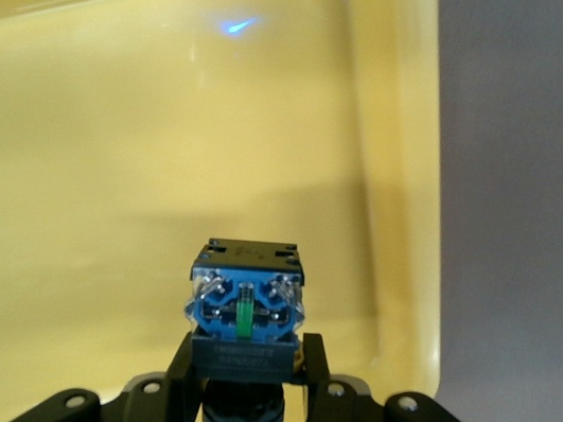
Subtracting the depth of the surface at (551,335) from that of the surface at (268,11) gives -88 mm.
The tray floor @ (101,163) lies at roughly 186 mm from the camera.
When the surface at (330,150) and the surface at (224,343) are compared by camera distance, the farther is the surface at (330,150).
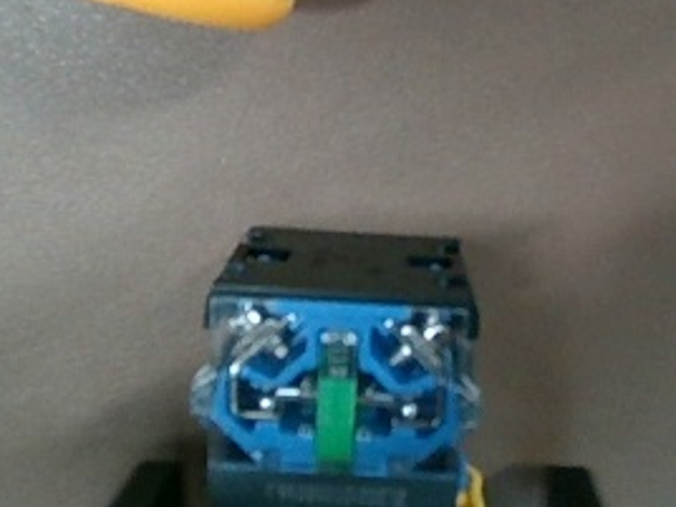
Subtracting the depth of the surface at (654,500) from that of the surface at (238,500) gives -32 mm.
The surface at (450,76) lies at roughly 142 mm from the camera.
